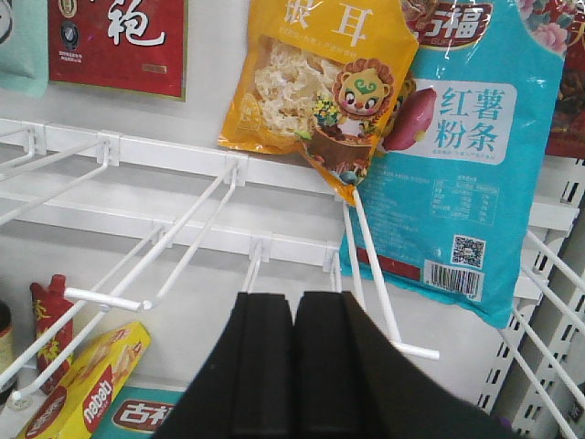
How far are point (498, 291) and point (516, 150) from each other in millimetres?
136

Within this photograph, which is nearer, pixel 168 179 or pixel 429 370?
pixel 168 179

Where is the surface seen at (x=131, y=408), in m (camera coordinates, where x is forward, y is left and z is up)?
(0.564, 0.198, -0.245)

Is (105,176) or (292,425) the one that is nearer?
(292,425)

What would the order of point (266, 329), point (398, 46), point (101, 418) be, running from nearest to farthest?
point (266, 329) → point (398, 46) → point (101, 418)

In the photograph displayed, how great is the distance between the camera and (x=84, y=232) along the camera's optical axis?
0.593 metres

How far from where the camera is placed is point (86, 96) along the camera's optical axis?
524 millimetres

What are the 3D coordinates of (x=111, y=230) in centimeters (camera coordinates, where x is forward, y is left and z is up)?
(56.4, 22.5, -2.5)

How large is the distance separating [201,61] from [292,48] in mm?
122

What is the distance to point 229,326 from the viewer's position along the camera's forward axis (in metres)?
0.102

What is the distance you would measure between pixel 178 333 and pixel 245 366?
605 millimetres

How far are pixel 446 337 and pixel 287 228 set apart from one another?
0.909ft

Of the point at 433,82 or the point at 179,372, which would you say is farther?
the point at 179,372

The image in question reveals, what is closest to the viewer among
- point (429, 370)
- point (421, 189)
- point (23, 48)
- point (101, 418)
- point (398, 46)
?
point (23, 48)

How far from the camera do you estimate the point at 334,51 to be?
0.421 meters

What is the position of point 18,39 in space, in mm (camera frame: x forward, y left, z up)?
(244, 147, 92)

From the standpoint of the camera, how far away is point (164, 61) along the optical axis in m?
0.463

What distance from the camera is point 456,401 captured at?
7.3 centimetres

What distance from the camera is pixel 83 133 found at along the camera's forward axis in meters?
0.519

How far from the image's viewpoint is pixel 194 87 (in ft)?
1.700

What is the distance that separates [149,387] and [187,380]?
0.055 m

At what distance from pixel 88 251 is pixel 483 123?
500mm

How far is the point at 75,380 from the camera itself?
0.565 metres
